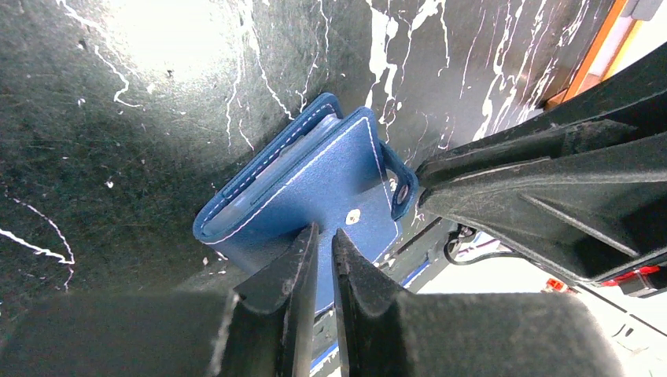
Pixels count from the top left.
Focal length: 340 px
Could you estimate how far pixel 441,353 is from the camera?
It's about 3.0 centimetres away.
Checking: how far is pixel 419,228 from my camera right now?
The depth is 30.3 centimetres.
In this picture, how far from the camera is pixel 222,143?
Somewhere near 11.3 centimetres.
Estimate the camera's range to pixel 186,162.
I'd estimate 10.8 centimetres.
please estimate depth for pixel 323,41
Approximately 12.1 centimetres.
What's the camera's distance to pixel 432,170?
Pixel 432,170 sits about 14.0 centimetres away.
